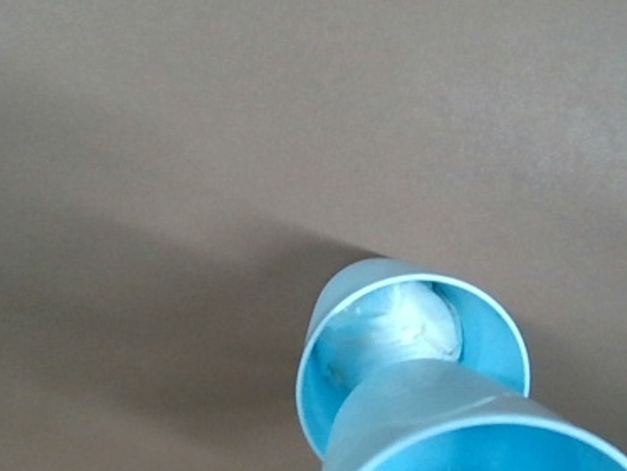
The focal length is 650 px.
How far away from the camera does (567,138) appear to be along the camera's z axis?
27.4 cm

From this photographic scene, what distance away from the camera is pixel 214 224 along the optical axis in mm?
273

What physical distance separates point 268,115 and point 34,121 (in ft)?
0.29

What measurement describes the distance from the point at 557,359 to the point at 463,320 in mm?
53

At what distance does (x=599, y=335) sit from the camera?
289 millimetres

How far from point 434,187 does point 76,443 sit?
0.625ft

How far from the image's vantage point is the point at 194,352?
28.1cm

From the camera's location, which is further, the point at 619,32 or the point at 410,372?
the point at 619,32

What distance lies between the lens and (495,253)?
0.920ft

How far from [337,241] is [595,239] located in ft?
0.38

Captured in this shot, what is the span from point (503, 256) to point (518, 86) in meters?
0.07

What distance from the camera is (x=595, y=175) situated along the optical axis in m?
0.28

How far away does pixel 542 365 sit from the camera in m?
0.29

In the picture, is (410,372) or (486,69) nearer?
(410,372)

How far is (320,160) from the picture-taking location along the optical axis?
271 mm

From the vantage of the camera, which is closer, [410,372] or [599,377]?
[410,372]

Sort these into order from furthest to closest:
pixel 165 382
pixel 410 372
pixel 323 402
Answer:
pixel 165 382 > pixel 323 402 > pixel 410 372

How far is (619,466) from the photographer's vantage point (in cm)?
13.3

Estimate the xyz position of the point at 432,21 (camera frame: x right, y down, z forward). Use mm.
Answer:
(48, -85, 265)

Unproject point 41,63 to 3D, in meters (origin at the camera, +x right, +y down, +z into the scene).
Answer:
(-0.103, -0.065, 0.261)

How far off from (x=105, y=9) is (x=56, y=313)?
0.12 meters

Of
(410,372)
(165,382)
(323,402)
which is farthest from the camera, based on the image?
(165,382)

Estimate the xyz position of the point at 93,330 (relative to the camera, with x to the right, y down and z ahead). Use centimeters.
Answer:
(-9.2, 4.0, 27.7)
